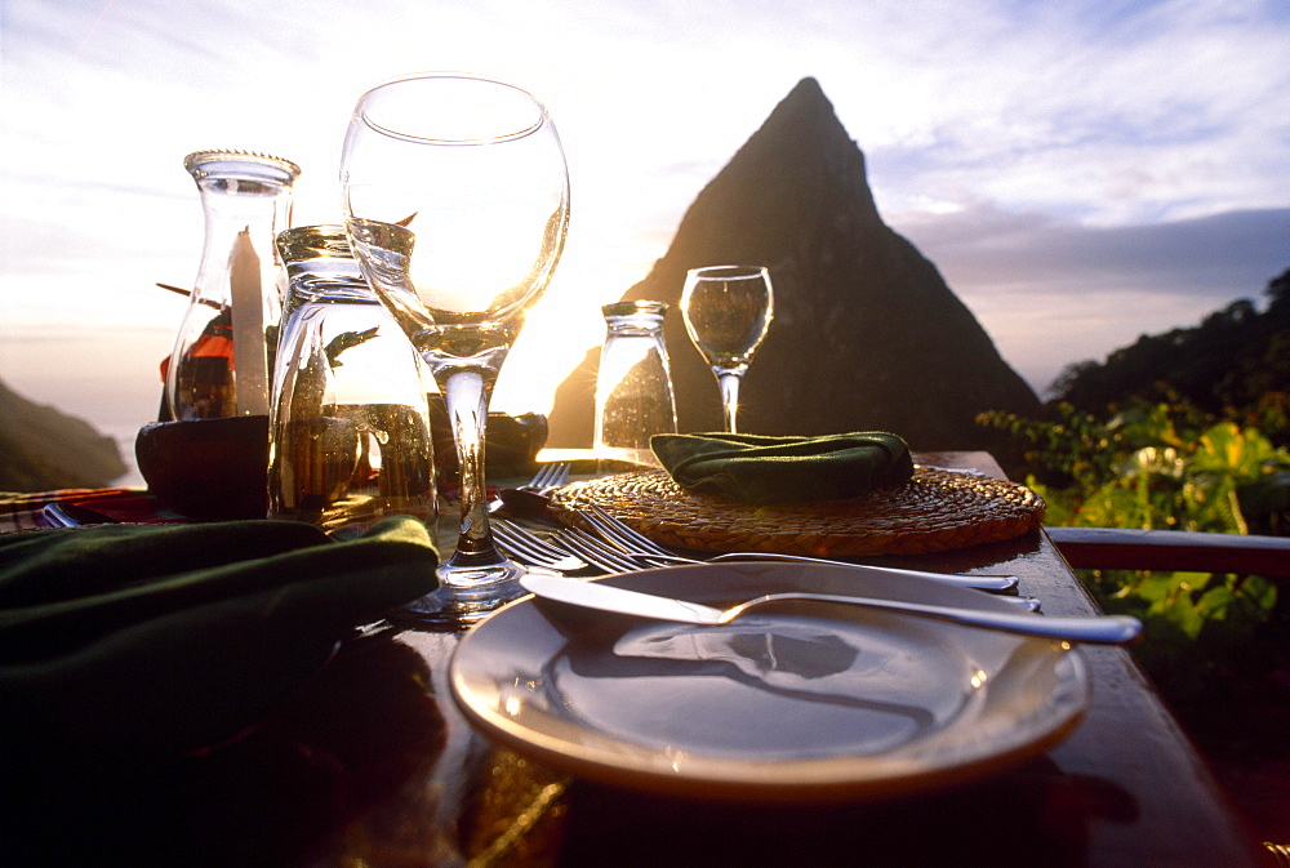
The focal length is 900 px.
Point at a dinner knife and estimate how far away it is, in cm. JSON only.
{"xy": [917, 609], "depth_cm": 23.4}
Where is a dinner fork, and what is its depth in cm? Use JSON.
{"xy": [659, 555], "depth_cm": 38.8}
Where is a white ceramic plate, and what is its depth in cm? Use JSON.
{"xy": [766, 691], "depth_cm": 21.9}
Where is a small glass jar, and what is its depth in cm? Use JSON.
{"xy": [346, 396], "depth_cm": 38.8}
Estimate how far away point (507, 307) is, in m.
0.35
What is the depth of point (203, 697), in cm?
21.2
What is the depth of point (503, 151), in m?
0.34
